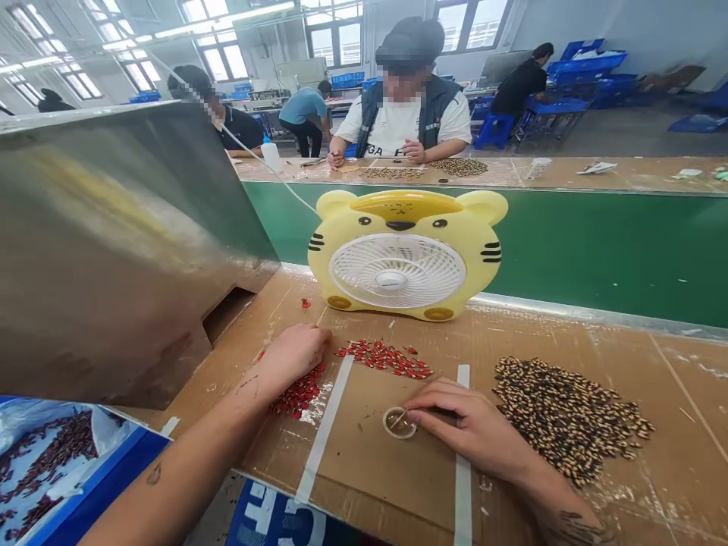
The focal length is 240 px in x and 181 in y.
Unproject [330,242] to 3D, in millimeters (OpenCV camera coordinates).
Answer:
(-46, -53, 310)

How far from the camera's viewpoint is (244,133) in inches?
52.74

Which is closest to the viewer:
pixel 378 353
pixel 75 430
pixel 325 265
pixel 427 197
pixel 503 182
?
pixel 427 197

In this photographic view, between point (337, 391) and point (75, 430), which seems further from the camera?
point (75, 430)

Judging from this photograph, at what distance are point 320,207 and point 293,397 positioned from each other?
0.352 meters

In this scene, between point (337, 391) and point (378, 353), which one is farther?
point (378, 353)

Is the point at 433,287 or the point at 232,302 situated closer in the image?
the point at 433,287

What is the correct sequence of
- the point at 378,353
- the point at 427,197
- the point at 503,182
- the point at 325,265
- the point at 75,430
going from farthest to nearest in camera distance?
the point at 503,182 > the point at 75,430 > the point at 378,353 > the point at 325,265 > the point at 427,197

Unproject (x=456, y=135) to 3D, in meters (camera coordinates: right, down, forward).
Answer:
(0.399, -0.811, 1.121)

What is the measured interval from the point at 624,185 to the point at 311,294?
112.4 centimetres

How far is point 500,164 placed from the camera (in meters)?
1.053

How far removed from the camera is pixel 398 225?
0.278m

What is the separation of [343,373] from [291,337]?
12.4 centimetres

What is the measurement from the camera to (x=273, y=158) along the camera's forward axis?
999 mm

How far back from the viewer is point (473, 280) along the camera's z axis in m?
0.341

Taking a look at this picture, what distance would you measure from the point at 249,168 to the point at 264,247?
1008 millimetres

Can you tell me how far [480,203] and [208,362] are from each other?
0.498 m

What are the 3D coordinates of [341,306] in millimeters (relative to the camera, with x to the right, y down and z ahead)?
(-44, 79, 427)

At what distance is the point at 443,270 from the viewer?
12.88 inches

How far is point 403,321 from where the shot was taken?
44.7 centimetres

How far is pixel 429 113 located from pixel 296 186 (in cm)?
68.3

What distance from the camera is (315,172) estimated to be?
1.062m

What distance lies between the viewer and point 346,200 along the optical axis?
0.270 meters
